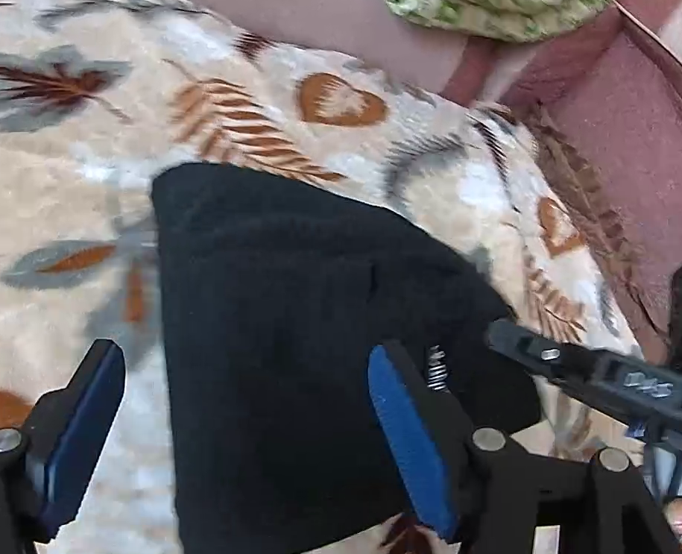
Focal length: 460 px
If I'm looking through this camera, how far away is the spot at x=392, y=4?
about 544 millimeters

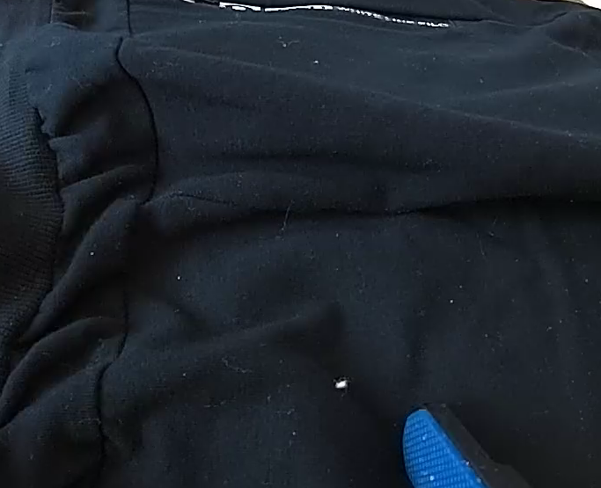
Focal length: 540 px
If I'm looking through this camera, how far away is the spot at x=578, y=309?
about 138 millimeters

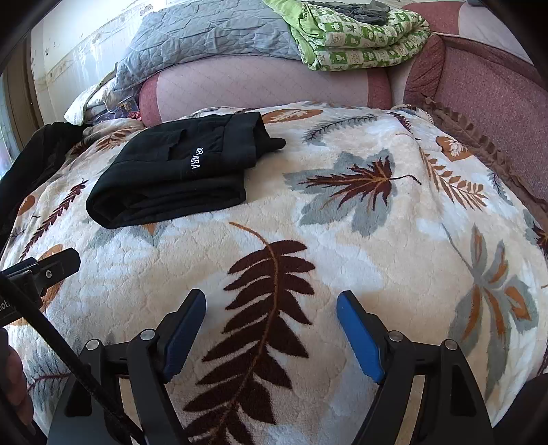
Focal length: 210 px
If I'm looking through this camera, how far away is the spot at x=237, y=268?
about 142 millimeters

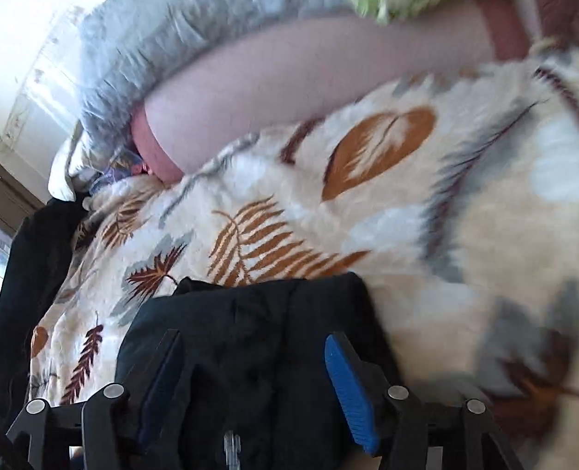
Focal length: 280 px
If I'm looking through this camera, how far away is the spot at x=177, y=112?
about 452 millimeters

